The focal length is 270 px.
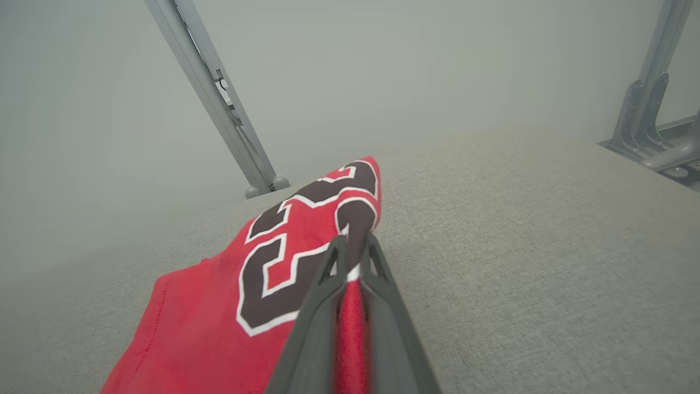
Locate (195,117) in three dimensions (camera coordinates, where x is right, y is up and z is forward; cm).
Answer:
(-32.8, 21.4, 56.7)

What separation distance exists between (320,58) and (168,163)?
41.2cm

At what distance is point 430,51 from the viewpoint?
0.535 meters

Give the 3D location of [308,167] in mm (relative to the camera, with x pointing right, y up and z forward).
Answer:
(-104, 125, 664)

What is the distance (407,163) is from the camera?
0.339m

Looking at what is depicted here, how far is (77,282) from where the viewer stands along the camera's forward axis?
1.029 ft

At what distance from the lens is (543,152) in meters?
0.279

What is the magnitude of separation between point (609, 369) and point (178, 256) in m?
0.358

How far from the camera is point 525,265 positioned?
0.184m

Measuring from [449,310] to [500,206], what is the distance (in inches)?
4.48

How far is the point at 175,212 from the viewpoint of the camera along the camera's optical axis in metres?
0.684

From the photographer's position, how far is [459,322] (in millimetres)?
166

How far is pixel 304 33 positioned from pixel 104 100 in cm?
42.5

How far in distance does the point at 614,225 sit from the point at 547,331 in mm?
105

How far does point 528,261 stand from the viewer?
0.186m

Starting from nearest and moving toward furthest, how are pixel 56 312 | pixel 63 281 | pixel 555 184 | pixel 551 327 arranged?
pixel 551 327 → pixel 555 184 → pixel 56 312 → pixel 63 281

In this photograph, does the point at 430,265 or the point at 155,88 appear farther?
the point at 155,88

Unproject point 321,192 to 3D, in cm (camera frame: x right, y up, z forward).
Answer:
(-1.4, 1.2, 12.4)

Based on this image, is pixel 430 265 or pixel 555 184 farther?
pixel 555 184

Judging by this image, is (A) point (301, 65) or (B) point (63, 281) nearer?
(B) point (63, 281)

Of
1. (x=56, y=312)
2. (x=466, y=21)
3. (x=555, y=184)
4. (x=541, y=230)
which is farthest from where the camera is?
(x=466, y=21)

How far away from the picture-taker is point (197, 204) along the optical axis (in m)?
0.680

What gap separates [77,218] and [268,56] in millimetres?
630
